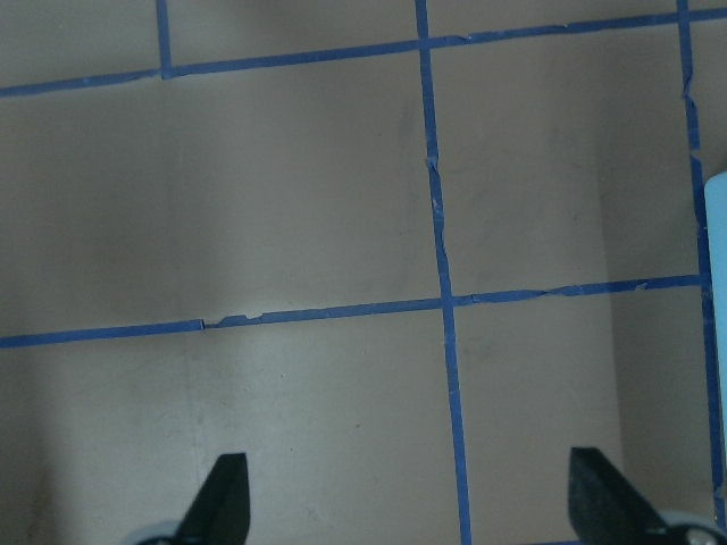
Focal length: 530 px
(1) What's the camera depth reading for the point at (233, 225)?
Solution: 19.6 inches
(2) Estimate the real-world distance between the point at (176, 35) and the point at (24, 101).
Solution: 6.3 inches
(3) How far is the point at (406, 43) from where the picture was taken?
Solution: 19.1 inches
